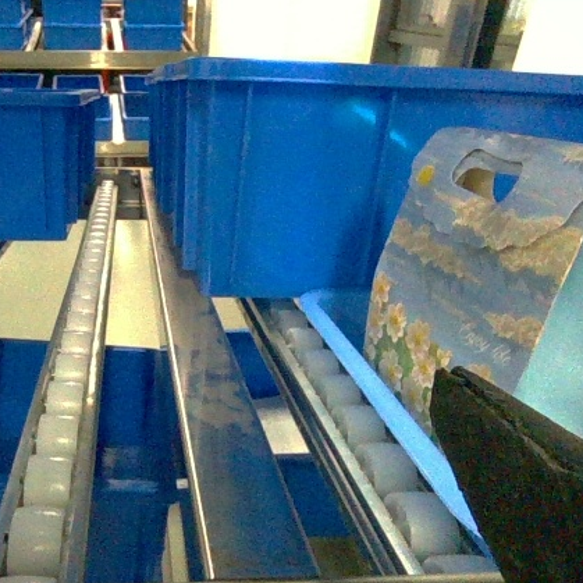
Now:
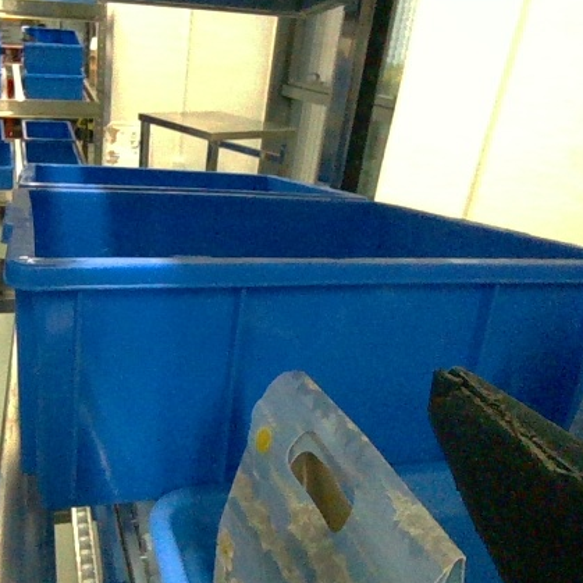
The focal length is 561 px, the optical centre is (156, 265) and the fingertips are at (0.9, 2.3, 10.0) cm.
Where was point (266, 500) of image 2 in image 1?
[428, 220]
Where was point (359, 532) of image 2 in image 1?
[529, 184]
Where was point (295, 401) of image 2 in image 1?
[457, 138]
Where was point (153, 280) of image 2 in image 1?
[315, 76]
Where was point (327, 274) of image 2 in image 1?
[476, 79]
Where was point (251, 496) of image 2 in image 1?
[410, 230]
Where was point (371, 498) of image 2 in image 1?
[540, 159]
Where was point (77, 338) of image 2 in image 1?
[244, 130]
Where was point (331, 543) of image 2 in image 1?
[499, 209]
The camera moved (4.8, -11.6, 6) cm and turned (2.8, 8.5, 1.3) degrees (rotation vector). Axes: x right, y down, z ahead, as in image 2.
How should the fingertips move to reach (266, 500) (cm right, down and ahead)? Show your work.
Same point in image 1: (428, 220)
Lens distortion: small
With the camera's turn undone = (428, 220) rotated by (-2.8, -8.5, -1.3) degrees = (330, 244)
Disparity in y = 244 - 500 = -256 px
Pixels from centre = 244 - 265 = -21 px
Depth = (focal length · move down - pixels from centre · move ahead) / disparity = (561 · (-11.6) - (-21) · 6) / (-256) = (-6507.6 - (-126)) / (-256) = -6381.6 / (-256) = 24.9 cm
Right of the camera ≈ 4.9 cm
Down from the camera ≈ 10.6 cm
From the fingertips = (right, down, depth) - fingertips = (4.9, 10.6, 24.9) - (0.9, 2.3, 10.0) = (4.0, 8.3, 14.9) cm
Is that point where the fingertips would close? no
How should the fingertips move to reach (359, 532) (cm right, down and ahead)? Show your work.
Same point in image 1: (529, 184)
Lens distortion: small
With the camera's turn undone = (529, 184) rotated by (-2.8, -8.5, -1.3) degrees = (416, 210)
Disparity in y = 210 - 532 = -322 px
Pixels from centre = 210 - 265 = -55 px
Depth = (focal length · move down - pixels from centre · move ahead) / disparity = (561 · (-11.6) - (-55) · 6) / (-322) = (-6507.6 - (-330)) / (-322) = -6177.6 / (-322) = 19.2 cm
Right of the camera ≈ 7.1 cm
Down from the camera ≈ 9.3 cm
From the fingertips = (right, down, depth) - fingertips = (7.1, 9.3, 19.2) - (0.9, 2.3, 10.0) = (6.2, 7.0, 9.2) cm
Is that point where the fingertips would close? no
